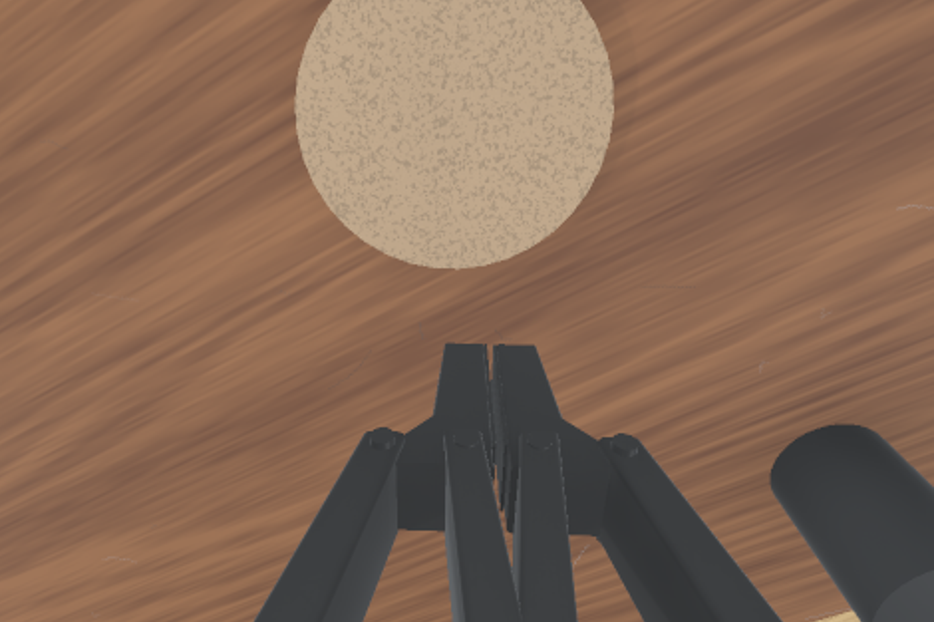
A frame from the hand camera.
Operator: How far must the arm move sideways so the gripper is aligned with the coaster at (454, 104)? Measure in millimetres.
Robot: Left by 10 mm.
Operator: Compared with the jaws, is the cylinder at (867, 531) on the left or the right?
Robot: Right.
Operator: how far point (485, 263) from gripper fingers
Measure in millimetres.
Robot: 63 mm.
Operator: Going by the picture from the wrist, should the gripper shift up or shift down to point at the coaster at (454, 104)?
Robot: Up.
